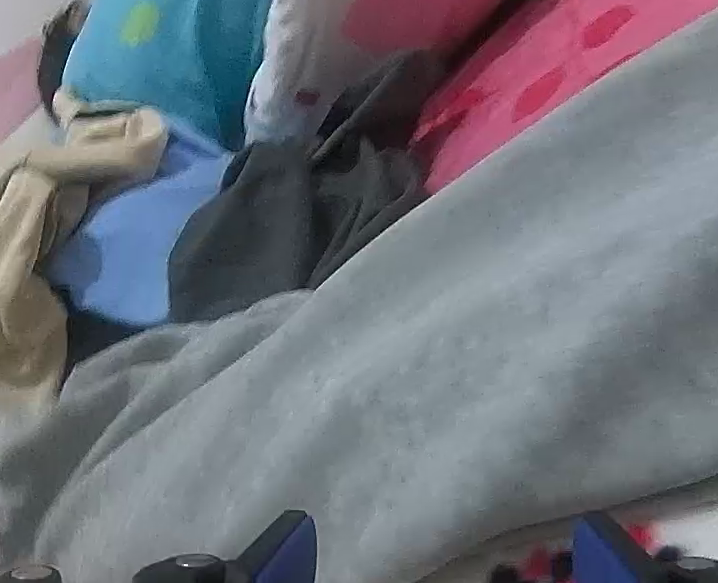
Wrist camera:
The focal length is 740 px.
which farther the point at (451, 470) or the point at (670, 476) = the point at (451, 470)
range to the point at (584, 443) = 0.174 metres
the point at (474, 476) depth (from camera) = 0.191 metres
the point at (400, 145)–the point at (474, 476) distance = 0.403 metres
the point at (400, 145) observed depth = 0.561 metres
